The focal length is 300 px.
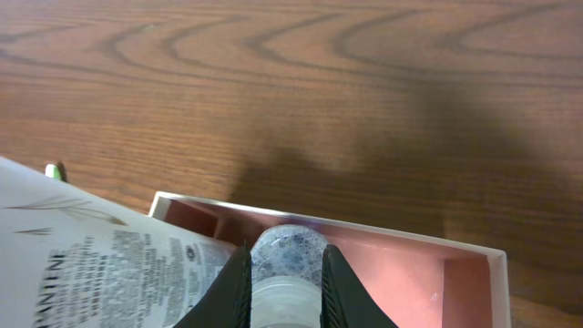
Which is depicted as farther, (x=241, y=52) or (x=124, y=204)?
(x=241, y=52)

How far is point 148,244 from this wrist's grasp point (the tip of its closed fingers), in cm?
6.6

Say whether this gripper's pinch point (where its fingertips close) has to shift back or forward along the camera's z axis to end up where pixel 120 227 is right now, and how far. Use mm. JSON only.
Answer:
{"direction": "forward", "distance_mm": 18}

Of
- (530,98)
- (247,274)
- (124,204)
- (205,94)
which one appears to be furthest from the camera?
(205,94)

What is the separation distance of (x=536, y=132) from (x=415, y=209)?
0.383 ft

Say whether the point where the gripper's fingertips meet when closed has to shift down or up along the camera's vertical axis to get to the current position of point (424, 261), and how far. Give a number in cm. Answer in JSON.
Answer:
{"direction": "down", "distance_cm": 3.8}

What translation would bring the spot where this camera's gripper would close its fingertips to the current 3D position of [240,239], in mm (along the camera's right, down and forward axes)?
(-41, 30, 156)

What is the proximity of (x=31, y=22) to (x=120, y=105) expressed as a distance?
0.765ft

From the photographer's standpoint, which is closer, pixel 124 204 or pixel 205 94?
pixel 124 204

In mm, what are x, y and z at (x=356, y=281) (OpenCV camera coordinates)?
(16, 28, 70)

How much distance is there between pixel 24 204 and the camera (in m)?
0.084

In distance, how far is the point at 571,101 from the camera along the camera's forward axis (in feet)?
0.788

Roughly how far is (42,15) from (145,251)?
1.563 feet

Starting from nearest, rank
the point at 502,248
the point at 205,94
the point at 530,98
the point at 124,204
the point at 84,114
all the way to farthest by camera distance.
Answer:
the point at 502,248, the point at 530,98, the point at 124,204, the point at 205,94, the point at 84,114

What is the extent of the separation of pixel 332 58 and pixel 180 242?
0.758 ft

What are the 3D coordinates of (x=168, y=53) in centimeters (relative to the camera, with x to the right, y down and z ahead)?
(-13.9, -12.7, 34.2)

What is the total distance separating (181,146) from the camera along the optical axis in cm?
29.6

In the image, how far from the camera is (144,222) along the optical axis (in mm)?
128

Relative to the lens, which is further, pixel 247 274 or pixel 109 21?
pixel 109 21

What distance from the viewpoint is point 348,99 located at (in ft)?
0.914

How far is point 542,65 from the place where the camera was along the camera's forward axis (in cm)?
25.5

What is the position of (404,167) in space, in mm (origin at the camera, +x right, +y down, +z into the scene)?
(97, 4, 248)

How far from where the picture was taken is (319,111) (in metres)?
0.280

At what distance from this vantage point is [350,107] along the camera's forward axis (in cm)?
27.6

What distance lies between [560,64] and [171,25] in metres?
0.399

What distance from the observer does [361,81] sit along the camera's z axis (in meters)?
0.283

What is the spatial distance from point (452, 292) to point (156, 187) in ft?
0.858
